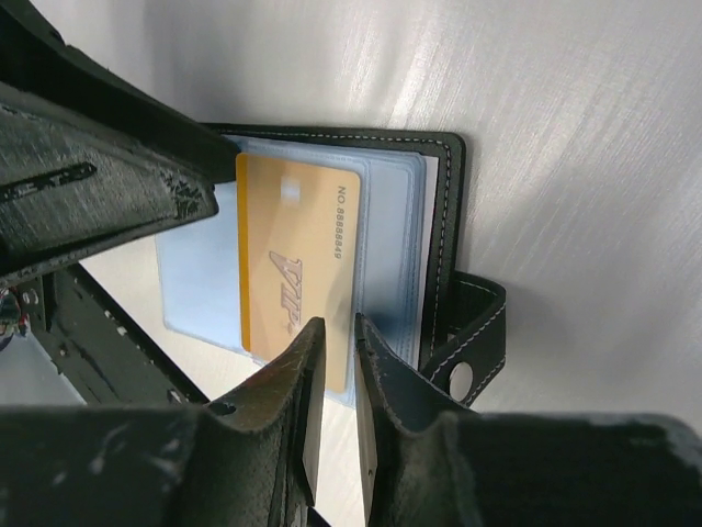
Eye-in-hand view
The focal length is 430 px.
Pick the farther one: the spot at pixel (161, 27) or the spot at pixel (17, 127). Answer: the spot at pixel (161, 27)
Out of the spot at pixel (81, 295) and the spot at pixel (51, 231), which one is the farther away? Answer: the spot at pixel (81, 295)
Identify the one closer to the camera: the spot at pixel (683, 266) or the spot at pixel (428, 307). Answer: the spot at pixel (683, 266)
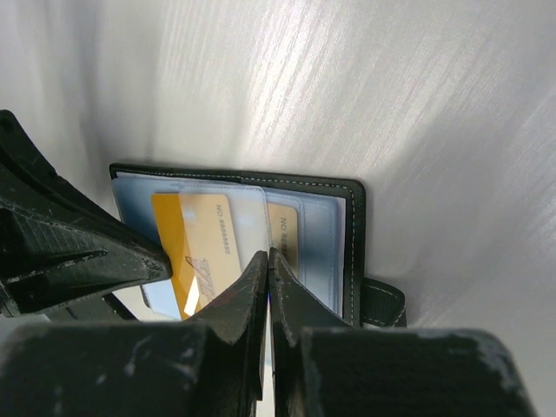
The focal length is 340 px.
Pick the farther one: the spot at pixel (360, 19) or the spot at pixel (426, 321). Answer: the spot at pixel (426, 321)
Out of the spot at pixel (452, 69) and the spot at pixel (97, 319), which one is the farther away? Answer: the spot at pixel (97, 319)
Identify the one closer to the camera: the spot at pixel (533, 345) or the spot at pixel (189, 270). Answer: the spot at pixel (533, 345)
